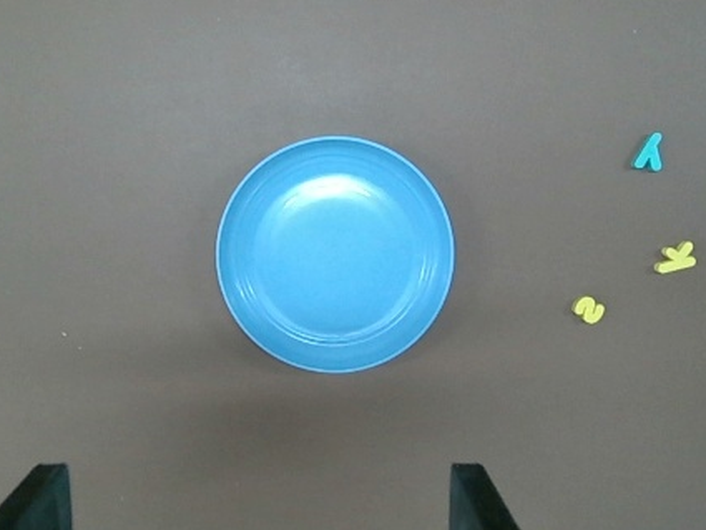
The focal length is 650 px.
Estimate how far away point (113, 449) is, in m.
0.568
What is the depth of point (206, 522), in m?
0.573
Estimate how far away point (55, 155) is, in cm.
55.0
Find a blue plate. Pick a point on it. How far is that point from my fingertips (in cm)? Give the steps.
Where the fingertips would meet: at (262, 478), depth ≈ 16.4 cm
Blue plate: at (334, 253), depth ≈ 55.1 cm
Ahead = object depth - fingertip depth = 55.1 - 16.4 = 38.7 cm
Right of the fingertips ≈ 3.8 cm
Down from the fingertips ≈ -4.7 cm
Distance = √(ahead² + right² + down²) = √(38.7² + 3.8² + (-4.7)²) = 39.2 cm
